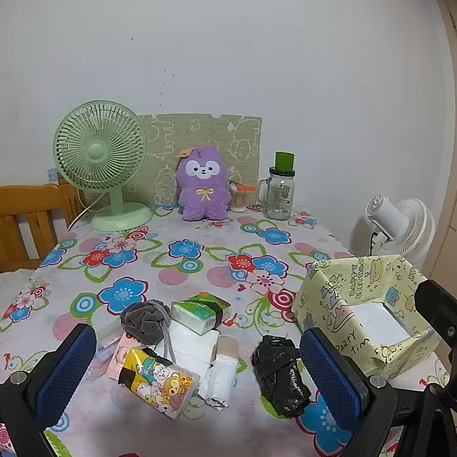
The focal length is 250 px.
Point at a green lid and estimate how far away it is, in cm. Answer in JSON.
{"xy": [285, 160], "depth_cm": 58.3}
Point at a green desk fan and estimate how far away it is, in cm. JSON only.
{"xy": [99, 140], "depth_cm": 44.7}
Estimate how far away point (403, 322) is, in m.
0.283
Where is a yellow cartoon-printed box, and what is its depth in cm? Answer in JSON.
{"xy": [380, 272], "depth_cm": 30.7}
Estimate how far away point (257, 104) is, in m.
0.621
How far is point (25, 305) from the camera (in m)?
0.348
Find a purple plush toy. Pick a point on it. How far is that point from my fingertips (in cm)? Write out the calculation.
Where the fingertips would meet: at (196, 319), depth ≈ 13.1 cm
Purple plush toy: at (204, 196), depth ≈ 62.2 cm
Ahead = object depth - fingertip depth = 62.2 - 13.1 = 49.1 cm
Right of the fingertips ≈ 1.9 cm
Down from the fingertips ≈ -18.5 cm
Distance = sqrt(ahead^2 + right^2 + down^2) = sqrt(49.1^2 + 1.9^2 + (-18.5)^2) = 52.5 cm
